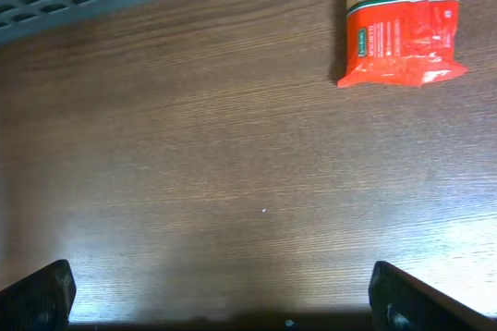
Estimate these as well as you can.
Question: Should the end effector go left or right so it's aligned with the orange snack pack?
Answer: right

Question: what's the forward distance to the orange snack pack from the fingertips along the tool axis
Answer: 198 mm

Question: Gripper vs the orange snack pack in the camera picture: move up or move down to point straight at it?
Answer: up

